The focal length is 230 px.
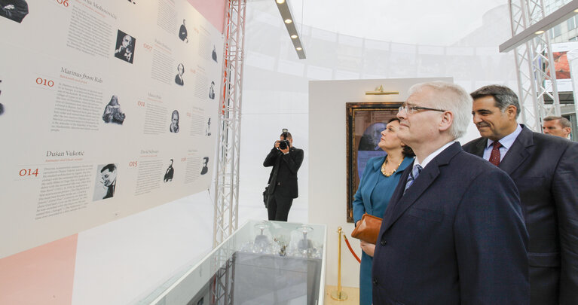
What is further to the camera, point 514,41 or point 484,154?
point 514,41

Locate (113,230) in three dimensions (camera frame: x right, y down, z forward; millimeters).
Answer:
(-1932, 854, 2512)

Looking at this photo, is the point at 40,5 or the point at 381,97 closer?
the point at 40,5

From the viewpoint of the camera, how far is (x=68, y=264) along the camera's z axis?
2.00 metres

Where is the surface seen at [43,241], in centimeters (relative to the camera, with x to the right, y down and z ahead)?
(-158, 57, 147)

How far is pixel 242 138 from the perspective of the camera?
19.9 ft

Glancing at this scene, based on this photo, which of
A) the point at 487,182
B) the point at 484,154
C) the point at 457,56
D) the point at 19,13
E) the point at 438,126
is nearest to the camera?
the point at 487,182

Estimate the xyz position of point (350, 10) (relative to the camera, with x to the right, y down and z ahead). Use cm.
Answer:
(168, -386, 622)

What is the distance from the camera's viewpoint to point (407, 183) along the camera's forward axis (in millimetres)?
1202

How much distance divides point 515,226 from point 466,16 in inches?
292

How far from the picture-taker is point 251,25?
616cm

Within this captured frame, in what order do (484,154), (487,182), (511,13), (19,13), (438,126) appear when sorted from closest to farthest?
(487,182)
(438,126)
(19,13)
(484,154)
(511,13)

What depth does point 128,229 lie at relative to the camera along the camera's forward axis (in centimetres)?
273

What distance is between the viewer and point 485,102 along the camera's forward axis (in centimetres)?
157

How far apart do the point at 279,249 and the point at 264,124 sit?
4207 mm

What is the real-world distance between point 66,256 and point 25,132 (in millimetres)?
1293

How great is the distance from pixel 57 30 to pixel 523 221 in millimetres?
2580

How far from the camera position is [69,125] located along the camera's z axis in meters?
1.53

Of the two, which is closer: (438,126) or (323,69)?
(438,126)

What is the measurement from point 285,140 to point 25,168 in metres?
2.97

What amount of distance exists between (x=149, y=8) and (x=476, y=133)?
606cm

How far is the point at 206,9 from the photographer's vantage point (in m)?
3.46

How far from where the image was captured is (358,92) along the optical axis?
346 centimetres
